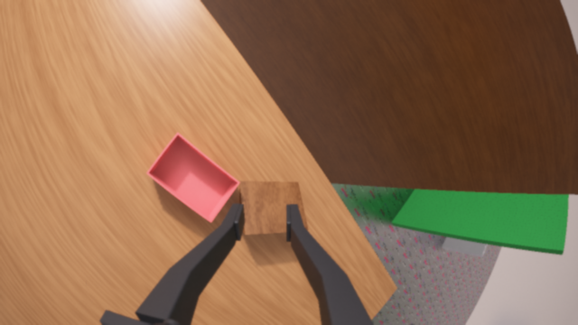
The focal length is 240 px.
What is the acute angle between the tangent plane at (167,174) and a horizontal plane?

roughly 0°

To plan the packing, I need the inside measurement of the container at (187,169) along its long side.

roughly 3.7 inches

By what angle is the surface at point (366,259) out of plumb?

roughly 90°

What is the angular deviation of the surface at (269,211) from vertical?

roughly 61°

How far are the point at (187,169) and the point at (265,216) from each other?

roughly 4.7 inches

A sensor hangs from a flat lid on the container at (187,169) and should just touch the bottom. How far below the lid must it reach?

roughly 1.1 inches

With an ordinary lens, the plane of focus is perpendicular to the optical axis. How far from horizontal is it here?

roughly 24°

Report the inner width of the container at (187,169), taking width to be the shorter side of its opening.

roughly 2.3 inches

